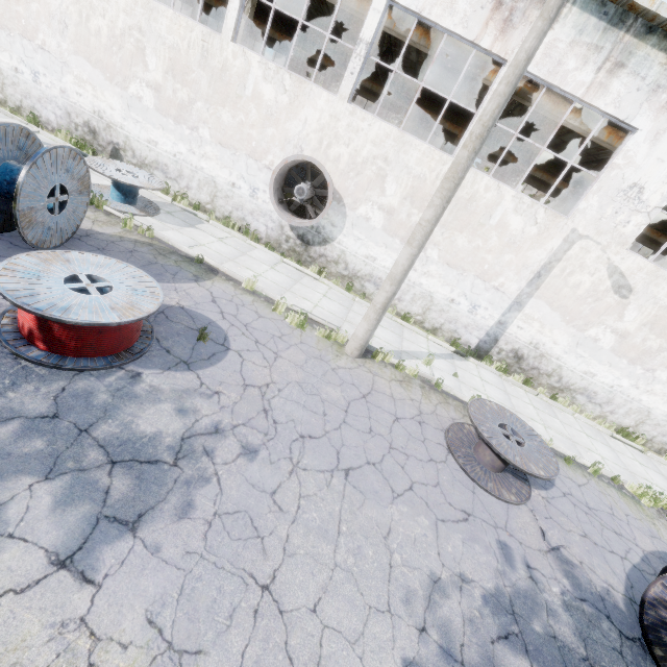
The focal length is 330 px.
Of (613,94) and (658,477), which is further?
(658,477)

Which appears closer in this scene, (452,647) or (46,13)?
(452,647)

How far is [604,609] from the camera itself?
5496 mm

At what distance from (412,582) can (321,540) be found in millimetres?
1353

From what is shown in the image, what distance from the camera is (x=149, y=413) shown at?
15.8 feet

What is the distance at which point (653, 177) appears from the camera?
9.53 m

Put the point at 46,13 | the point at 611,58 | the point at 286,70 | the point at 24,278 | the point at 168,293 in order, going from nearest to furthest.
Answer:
the point at 24,278 < the point at 168,293 < the point at 611,58 < the point at 286,70 < the point at 46,13

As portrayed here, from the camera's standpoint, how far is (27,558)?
307 centimetres

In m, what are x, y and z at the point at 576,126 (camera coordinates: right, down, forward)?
(8.53, -7.25, 11.70)

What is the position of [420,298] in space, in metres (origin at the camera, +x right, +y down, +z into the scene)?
(3.22, -1.29, 12.34)

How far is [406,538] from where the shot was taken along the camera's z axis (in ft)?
16.3

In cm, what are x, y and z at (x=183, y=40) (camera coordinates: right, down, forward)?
(-479, -939, 1068)

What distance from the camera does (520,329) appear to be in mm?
12016

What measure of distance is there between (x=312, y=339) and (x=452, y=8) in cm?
972

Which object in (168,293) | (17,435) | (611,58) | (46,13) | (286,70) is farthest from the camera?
(46,13)

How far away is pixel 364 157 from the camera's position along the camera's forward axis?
1091 cm

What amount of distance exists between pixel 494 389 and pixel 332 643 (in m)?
9.31

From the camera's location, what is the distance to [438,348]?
11836 millimetres

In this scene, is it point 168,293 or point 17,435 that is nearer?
point 17,435

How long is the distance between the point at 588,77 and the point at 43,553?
1440 centimetres

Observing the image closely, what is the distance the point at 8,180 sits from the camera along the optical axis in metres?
6.08

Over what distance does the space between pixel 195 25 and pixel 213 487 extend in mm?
13445

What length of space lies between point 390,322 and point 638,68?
30.8 feet
